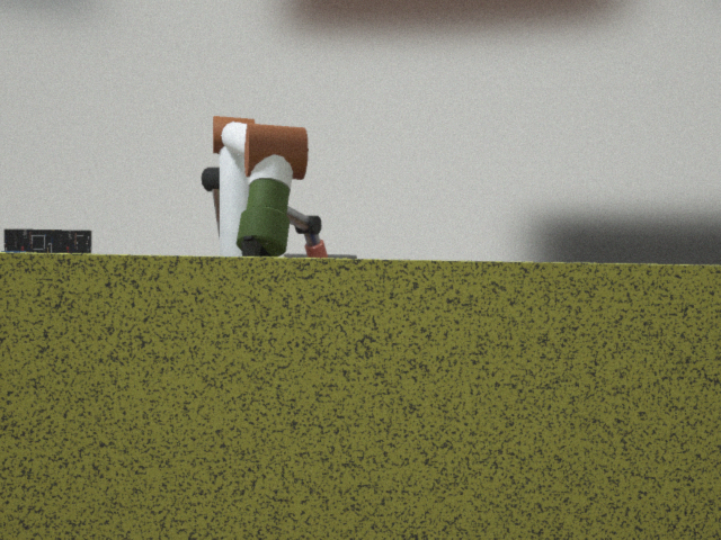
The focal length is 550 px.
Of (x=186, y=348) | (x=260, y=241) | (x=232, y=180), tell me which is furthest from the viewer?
(x=232, y=180)

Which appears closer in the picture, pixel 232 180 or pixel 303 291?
pixel 303 291

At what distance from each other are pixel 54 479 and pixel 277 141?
0.545 metres

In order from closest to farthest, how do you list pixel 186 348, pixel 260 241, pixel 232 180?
pixel 186 348, pixel 260 241, pixel 232 180

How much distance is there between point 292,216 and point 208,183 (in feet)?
1.172

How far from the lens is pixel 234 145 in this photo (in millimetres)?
1087

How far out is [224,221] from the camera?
4.054 feet

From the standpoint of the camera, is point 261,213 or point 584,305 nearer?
point 584,305

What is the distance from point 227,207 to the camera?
1.236 m

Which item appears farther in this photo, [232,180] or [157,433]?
[232,180]

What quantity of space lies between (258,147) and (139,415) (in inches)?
17.30

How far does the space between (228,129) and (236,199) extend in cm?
15.4

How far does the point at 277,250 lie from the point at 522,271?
1.255 ft

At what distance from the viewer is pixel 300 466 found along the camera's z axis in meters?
0.608

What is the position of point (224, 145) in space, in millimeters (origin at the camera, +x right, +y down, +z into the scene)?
(-311, -285, 1259)

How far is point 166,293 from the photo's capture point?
591 millimetres

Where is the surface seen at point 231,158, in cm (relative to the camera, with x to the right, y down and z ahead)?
(-29.4, -25.5, 125.2)

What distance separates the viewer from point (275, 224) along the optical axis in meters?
0.815

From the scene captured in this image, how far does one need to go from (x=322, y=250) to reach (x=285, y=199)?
1000 millimetres

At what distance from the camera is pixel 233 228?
4.032 feet

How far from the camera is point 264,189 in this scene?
2.749 feet

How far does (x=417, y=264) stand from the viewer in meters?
0.598

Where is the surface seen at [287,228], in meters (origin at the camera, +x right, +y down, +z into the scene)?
(-0.111, -0.063, 0.840)
